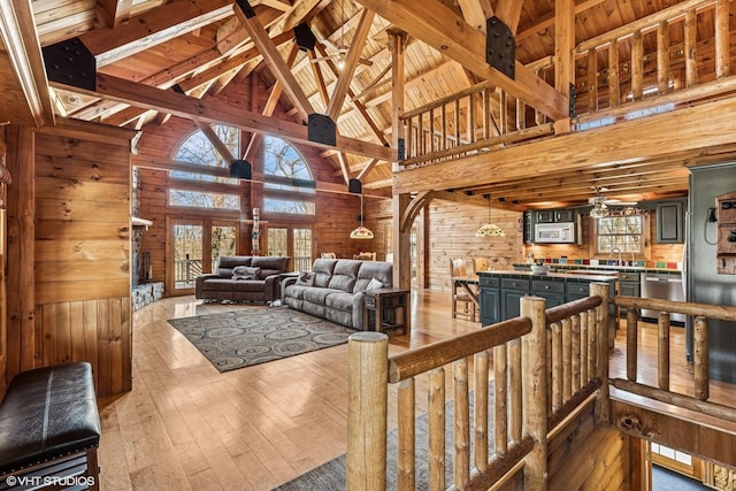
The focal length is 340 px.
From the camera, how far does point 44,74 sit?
5.80ft

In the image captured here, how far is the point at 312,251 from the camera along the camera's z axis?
11.4 meters

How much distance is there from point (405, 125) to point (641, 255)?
511 centimetres

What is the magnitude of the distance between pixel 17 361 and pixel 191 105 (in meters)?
2.69

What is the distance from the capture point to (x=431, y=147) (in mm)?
4656

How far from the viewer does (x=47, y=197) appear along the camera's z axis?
8.61 feet

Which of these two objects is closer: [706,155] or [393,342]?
[706,155]

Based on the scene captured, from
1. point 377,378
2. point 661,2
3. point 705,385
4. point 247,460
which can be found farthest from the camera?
point 661,2

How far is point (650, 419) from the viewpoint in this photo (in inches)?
104

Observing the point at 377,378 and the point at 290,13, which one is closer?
the point at 377,378

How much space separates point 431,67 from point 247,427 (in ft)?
22.3

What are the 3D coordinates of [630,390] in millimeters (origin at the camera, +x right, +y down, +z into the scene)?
(2067, 1140, 2652)

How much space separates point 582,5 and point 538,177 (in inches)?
92.9

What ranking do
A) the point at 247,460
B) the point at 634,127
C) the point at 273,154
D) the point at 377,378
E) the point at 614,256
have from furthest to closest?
the point at 273,154 → the point at 614,256 → the point at 634,127 → the point at 247,460 → the point at 377,378

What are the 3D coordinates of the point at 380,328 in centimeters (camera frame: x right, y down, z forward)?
(17, 118, 482)

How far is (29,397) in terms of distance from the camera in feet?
6.05

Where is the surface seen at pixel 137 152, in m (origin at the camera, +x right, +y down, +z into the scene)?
(-4.90, -1.98, 7.16)

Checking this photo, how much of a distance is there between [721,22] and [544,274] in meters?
2.94

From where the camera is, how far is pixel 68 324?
8.97ft

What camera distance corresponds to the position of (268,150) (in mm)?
10328

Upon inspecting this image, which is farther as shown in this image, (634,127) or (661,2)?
(661,2)

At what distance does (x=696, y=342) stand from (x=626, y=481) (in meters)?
1.78

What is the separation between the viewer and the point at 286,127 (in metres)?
4.20
